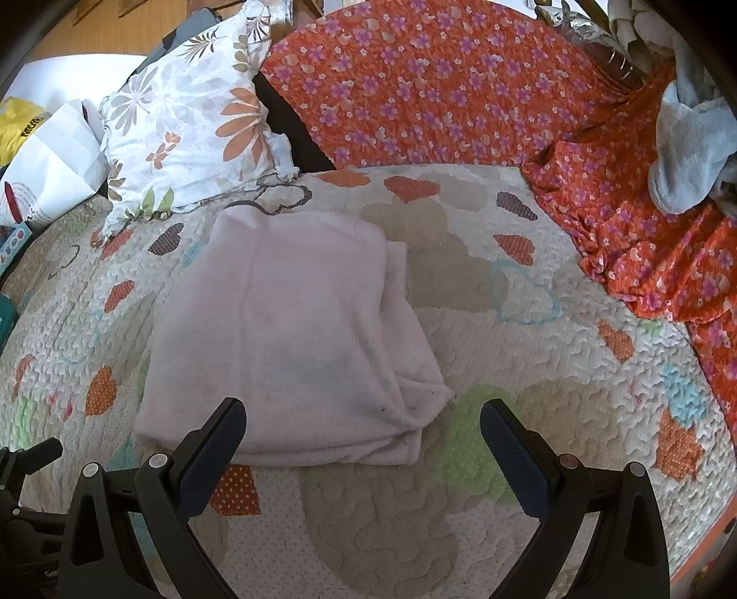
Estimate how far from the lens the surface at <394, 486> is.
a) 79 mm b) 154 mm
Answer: b
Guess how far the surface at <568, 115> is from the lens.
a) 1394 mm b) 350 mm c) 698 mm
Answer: b
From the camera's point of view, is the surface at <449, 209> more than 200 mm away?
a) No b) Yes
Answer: b
